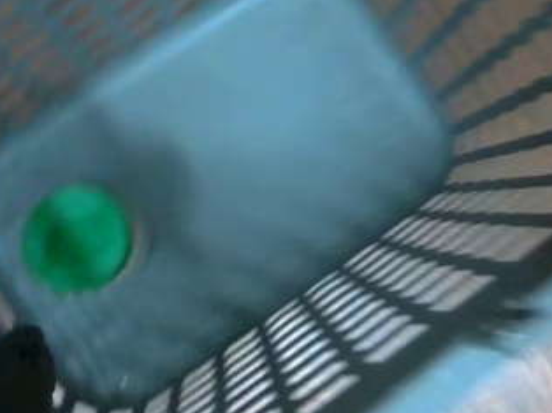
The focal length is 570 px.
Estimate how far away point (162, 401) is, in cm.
39.5
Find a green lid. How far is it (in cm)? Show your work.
Pixel: (76, 245)
Edge pixels: (27, 264), (126, 215)
Apparent span = √((126 − 27)² + (264 − 215)²) = 110 px
Real span ≈ 6.7 cm
Depth = focal length × real span ÷ apparent span = 570 × 6.7 ÷ 110 = 34.7 cm
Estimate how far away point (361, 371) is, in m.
0.242
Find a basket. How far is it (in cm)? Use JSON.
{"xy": [389, 53], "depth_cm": 47.6}
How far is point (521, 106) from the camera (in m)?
0.367
